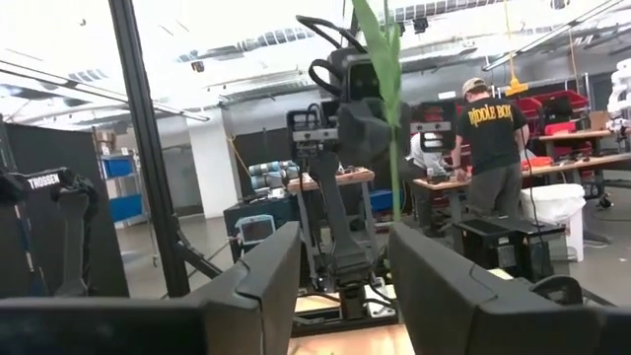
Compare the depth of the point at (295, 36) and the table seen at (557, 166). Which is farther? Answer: the point at (295, 36)
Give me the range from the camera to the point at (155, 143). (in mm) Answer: 651mm
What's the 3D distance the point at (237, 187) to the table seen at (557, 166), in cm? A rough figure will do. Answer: 409cm
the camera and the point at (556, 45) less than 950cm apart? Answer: yes
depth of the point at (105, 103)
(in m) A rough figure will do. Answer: 4.17m
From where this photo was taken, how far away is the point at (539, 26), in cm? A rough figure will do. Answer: 433cm
